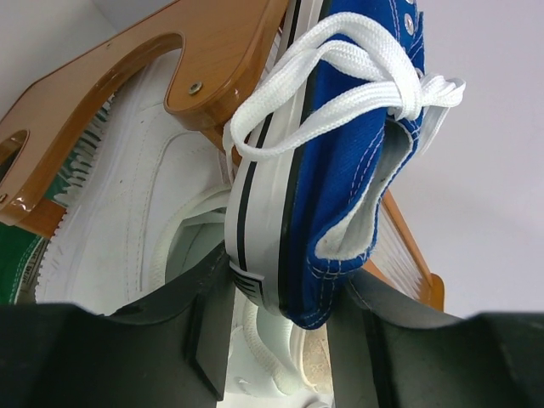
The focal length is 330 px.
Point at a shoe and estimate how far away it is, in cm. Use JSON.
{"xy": [335, 125], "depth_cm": 10.1}
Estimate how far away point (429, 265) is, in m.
0.61
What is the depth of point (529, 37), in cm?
27.0
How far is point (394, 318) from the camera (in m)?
0.06
